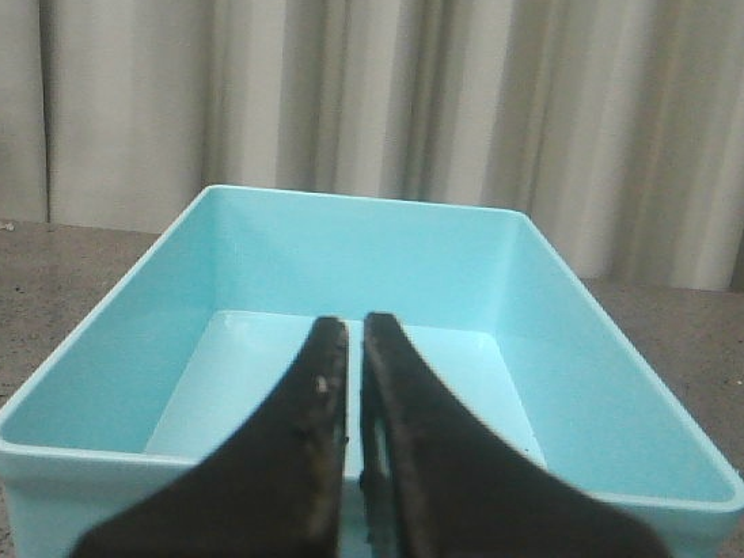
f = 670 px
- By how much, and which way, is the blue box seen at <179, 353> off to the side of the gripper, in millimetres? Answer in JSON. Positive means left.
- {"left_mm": 105}
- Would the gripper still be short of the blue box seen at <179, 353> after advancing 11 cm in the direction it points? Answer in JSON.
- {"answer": true}
